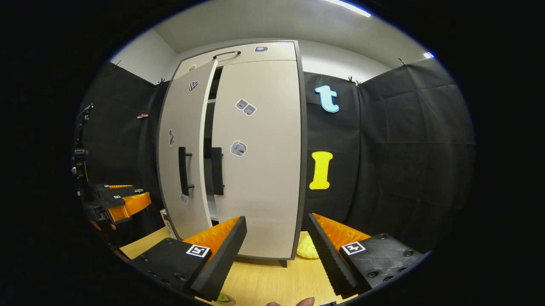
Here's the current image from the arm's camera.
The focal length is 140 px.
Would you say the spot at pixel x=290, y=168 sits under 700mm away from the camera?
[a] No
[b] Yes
b
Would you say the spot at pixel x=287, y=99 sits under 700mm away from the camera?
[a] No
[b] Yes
b
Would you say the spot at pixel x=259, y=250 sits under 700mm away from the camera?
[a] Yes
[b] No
a
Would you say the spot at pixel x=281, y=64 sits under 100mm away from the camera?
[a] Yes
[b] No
b
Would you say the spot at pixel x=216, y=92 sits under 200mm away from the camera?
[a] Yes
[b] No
b
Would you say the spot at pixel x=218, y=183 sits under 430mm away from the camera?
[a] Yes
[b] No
a
